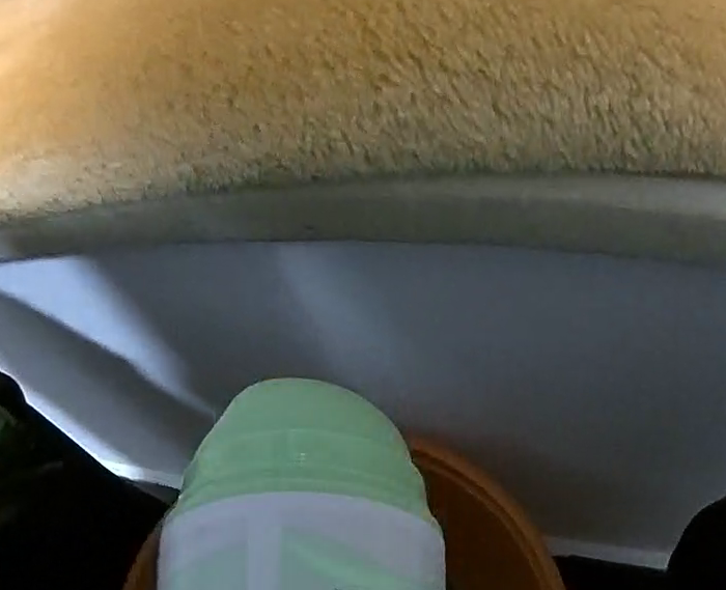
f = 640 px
camera-to-spot at pixel (146, 178) distance:
17.2 cm.
nearest to cam (the spot at pixel (612, 436)|the spot at pixel (655, 100)):
The spot at pixel (655, 100).
the spot at pixel (560, 223) depth from viewpoint:
16.0 cm.
range delta the spot at pixel (68, 364) minus the spot at pixel (275, 22):
23.0 cm.
estimated depth of the spot at pixel (517, 382):
26.3 cm.
